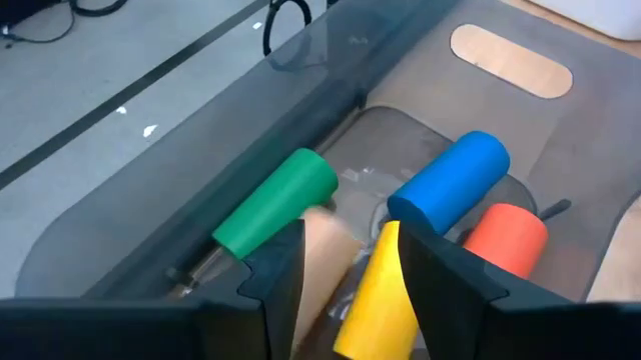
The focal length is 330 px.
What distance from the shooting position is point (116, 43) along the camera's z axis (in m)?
1.55

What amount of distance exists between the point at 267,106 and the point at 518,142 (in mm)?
158

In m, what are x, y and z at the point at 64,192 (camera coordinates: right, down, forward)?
(-0.934, 0.033, 1.160)

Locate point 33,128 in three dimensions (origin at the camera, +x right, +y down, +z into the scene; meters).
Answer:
(-1.184, -0.225, 1.313)

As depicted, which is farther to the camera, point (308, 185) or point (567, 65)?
point (567, 65)

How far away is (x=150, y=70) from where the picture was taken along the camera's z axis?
1.46 meters

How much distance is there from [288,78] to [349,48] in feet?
0.18

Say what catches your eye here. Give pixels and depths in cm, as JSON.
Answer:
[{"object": "red cylinder", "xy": [506, 238], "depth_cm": 14.1}, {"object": "green cylinder", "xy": [275, 203], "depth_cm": 14.8}, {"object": "blue cylinder", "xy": [448, 184], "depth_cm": 15.1}, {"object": "yellow bar", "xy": [379, 299], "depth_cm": 12.8}]

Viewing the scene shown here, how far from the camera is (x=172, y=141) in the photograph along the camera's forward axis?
0.379 feet

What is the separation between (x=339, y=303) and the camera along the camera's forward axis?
0.16m

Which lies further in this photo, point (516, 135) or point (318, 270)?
point (516, 135)

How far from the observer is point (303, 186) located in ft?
0.51

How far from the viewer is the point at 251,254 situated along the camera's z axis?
0.08 metres

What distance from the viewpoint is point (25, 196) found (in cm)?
115.4

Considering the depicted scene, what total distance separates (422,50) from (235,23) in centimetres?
160.9

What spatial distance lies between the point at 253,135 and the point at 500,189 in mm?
143

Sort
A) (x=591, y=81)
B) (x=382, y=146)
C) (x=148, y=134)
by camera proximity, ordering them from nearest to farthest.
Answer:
(x=382, y=146) → (x=591, y=81) → (x=148, y=134)

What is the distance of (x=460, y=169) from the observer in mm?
155
